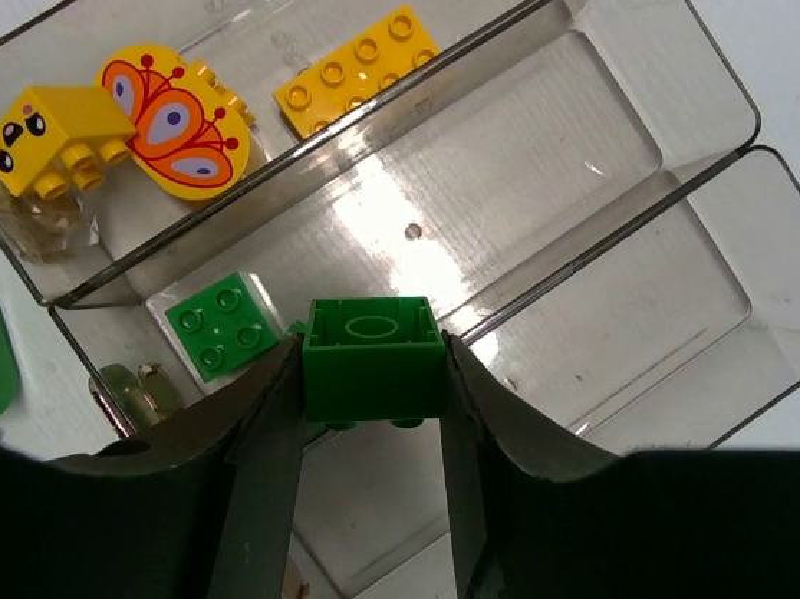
Q: Which one's nearer to the gripper jaws — the square green brick @ (375, 351) or the small green brick @ (221, 326)?
A) the small green brick
B) the square green brick
A: B) the square green brick
